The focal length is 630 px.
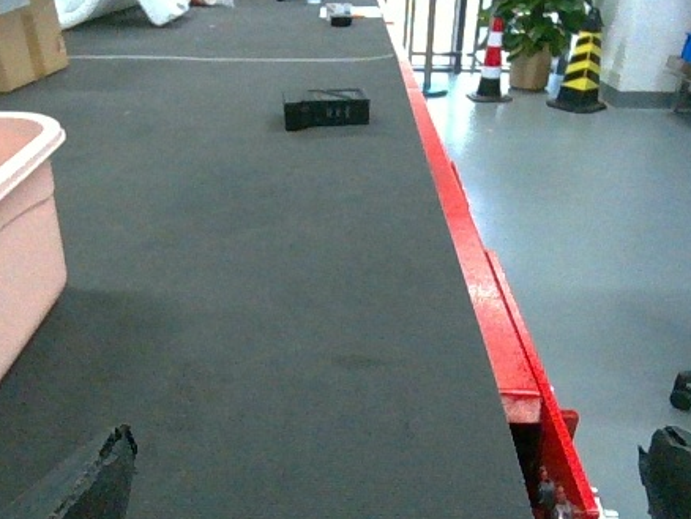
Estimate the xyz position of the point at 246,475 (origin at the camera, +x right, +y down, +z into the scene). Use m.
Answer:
(-0.059, 0.129, 0.366)

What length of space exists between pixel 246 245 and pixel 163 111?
0.558 meters

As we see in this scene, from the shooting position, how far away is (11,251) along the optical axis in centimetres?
42.4

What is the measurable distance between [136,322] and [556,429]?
0.329m

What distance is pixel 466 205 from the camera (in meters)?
0.734

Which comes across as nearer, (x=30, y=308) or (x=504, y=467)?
(x=504, y=467)

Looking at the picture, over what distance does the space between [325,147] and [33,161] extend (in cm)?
53.7

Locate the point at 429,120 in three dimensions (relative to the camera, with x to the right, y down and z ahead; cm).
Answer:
(13.5, -22.3, 103.7)

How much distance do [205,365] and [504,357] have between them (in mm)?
225

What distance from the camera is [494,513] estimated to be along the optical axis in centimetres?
34.8

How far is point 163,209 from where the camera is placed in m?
0.721

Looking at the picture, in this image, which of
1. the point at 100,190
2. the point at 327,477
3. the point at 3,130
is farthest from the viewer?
the point at 100,190

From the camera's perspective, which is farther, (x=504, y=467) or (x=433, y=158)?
(x=433, y=158)

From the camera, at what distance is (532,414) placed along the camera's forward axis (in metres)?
0.438

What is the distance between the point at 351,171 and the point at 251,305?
0.347 meters

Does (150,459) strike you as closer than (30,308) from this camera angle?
Yes

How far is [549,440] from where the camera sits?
420 millimetres

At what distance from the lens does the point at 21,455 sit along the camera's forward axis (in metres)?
0.375

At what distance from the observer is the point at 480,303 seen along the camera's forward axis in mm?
545

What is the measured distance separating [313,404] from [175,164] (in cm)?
53.1

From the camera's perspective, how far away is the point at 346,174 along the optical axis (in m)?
0.827

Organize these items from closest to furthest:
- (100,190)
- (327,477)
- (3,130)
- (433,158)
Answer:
(327,477) → (3,130) → (100,190) → (433,158)

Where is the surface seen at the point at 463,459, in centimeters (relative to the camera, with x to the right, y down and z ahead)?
(7.2, 12.3, 38.2)
